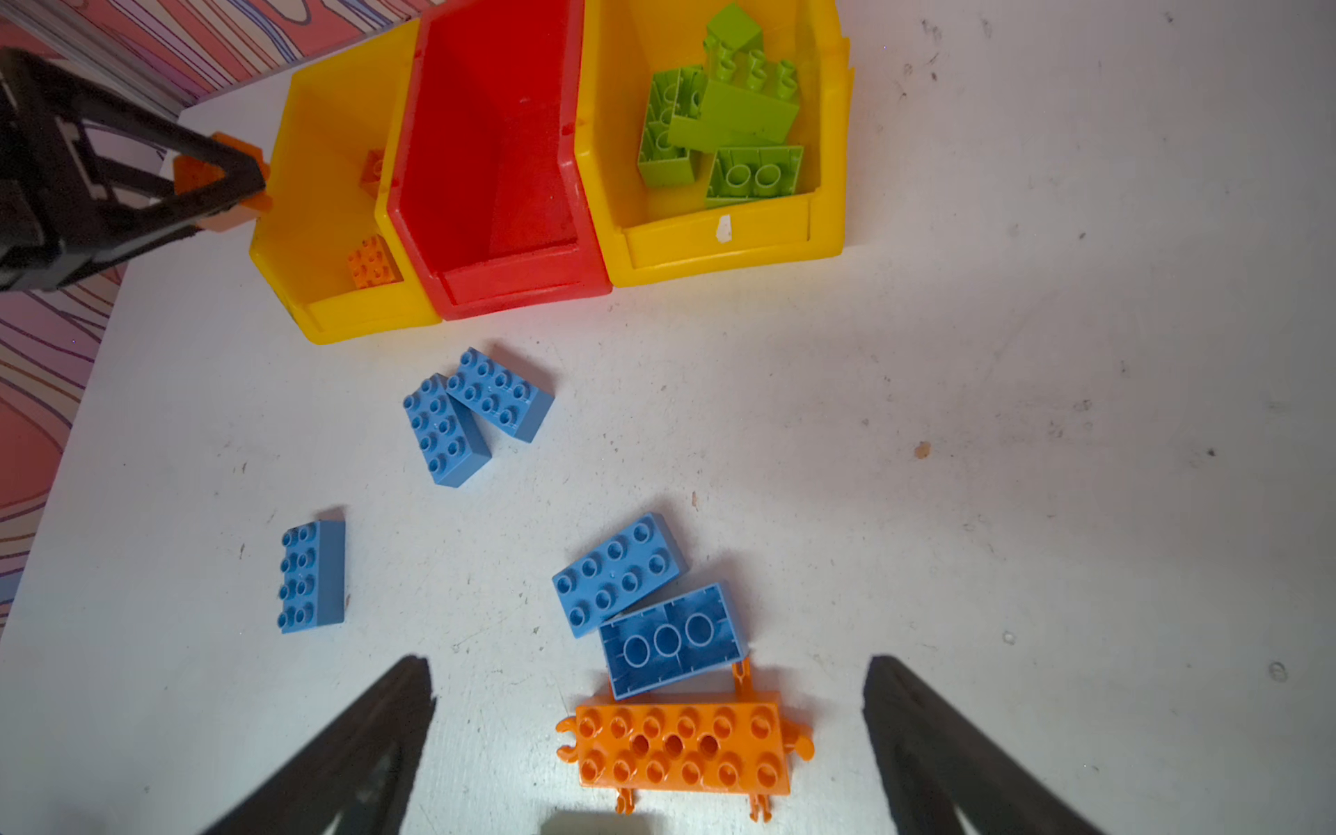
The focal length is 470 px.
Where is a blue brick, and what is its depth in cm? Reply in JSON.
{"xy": [679, 639], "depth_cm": 21.6}
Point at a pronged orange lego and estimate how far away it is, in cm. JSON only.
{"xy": [684, 746], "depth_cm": 20.6}
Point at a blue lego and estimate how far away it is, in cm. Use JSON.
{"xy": [313, 543], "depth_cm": 30.7}
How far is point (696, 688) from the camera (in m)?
0.228
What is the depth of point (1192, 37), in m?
0.227
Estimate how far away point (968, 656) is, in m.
0.196
